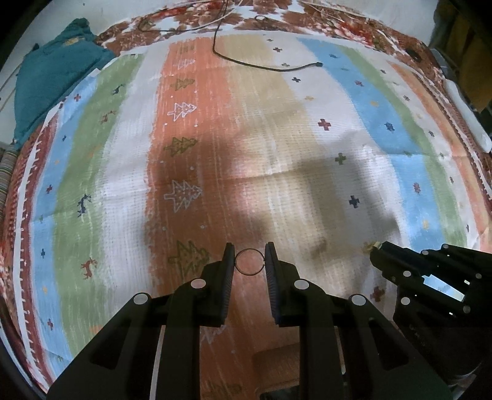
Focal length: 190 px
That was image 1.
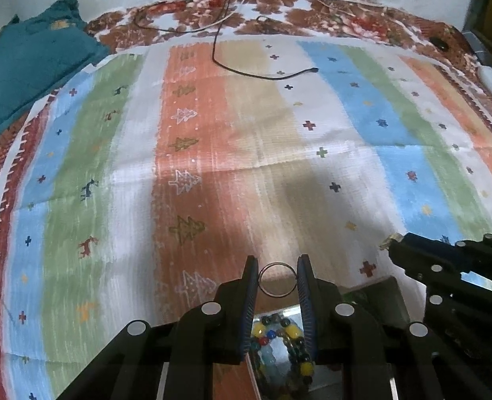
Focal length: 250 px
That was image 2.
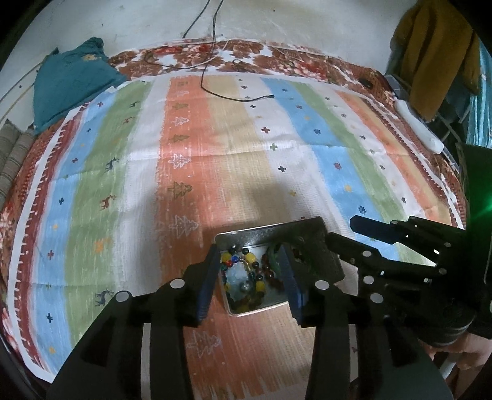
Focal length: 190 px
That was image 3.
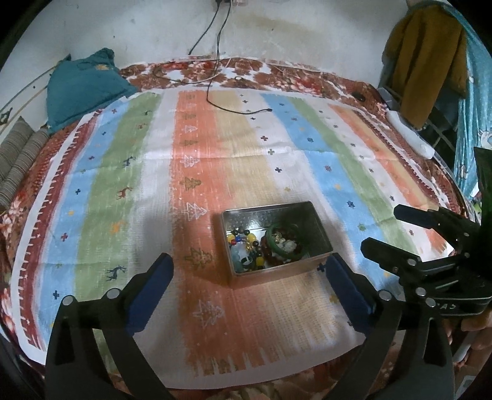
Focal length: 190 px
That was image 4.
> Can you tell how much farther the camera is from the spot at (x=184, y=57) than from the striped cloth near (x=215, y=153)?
32.6 cm farther.
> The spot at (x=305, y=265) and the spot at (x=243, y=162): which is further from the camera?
The spot at (x=243, y=162) is deeper.
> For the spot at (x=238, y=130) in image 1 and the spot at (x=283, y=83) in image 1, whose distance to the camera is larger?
The spot at (x=283, y=83) in image 1 is the farther one.
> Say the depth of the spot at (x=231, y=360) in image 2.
That's 6.2 cm.
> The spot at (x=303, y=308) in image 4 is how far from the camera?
Somewhere near 23.0 cm.
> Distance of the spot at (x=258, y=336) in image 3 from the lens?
Around 19.3 cm.
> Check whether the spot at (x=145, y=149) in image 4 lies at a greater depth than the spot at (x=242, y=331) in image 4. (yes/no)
Yes.
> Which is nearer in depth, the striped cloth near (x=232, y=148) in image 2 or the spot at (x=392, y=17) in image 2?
The nearer one is the striped cloth near (x=232, y=148) in image 2.
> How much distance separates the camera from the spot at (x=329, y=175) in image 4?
That's 42.6 cm.
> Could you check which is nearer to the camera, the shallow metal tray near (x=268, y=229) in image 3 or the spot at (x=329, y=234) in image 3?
The spot at (x=329, y=234) in image 3, it seems.
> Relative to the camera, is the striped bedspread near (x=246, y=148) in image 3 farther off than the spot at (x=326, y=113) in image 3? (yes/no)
No.
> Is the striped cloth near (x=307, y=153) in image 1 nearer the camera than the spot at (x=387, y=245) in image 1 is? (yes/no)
No.
